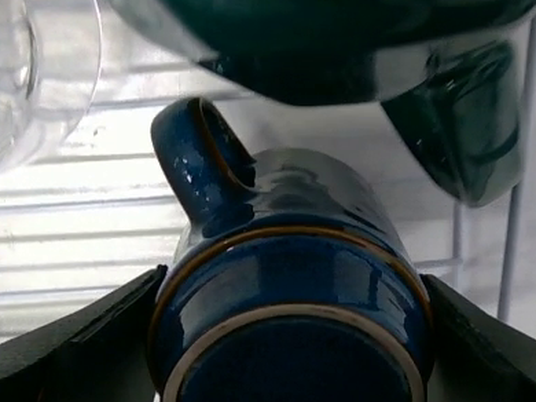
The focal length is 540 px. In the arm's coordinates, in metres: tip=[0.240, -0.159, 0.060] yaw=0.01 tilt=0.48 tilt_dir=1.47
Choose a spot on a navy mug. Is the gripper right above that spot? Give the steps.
Navy mug: pixel (292, 357)
Where the gripper would land: (291, 283)
Error right in the image ≈ 0.000 m
Error up in the image ≈ 0.015 m (as if seen from straight overhead; perspective puts the point's pixel below the landing spot)
Image right, in the arm's axes = (cos(yaw), sin(yaw)) = (cos(0.01), sin(0.01)) = (1.000, 0.010)
Image up, in the arm's axes = (-sin(yaw), cos(yaw)) = (-0.010, 1.000)
Move = error right × image right + error up × image up = 0.000 × (1.000, 0.010) + 0.015 × (-0.010, 1.000) = (0.000, 0.015) m
Target = tip + move = (0.240, -0.159) + (0.000, 0.015) = (0.240, -0.144) m
Distance to move = √(0.000² + 0.015²) = 0.015 m
Lined up (within 0.02 m)? 0.015 < 0.02, so yes
